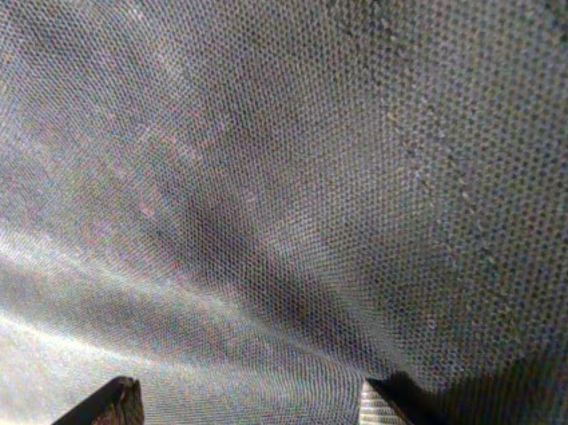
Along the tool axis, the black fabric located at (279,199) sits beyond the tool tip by 0.6 centimeters.
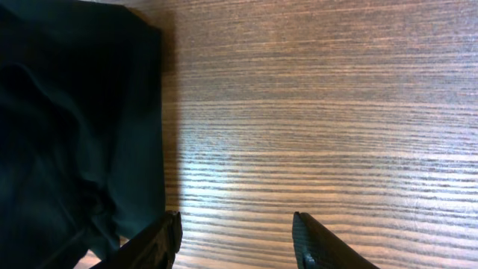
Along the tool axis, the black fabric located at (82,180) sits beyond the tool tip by 8.9 centimeters.
